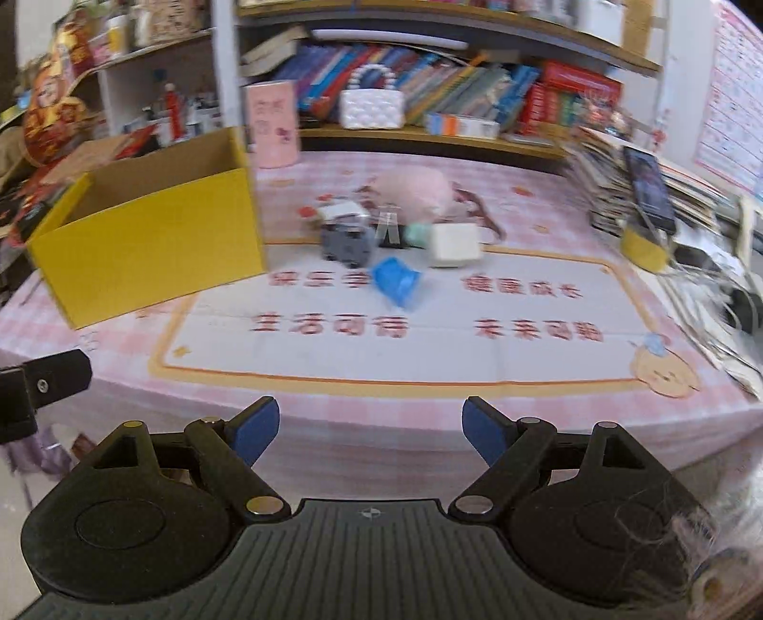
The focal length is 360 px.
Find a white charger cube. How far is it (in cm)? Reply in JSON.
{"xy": [454, 244], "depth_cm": 34.7}
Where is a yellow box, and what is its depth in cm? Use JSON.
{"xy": [165, 224], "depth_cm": 27.5}
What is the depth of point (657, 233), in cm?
35.5
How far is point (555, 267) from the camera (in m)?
0.378
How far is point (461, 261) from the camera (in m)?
0.350
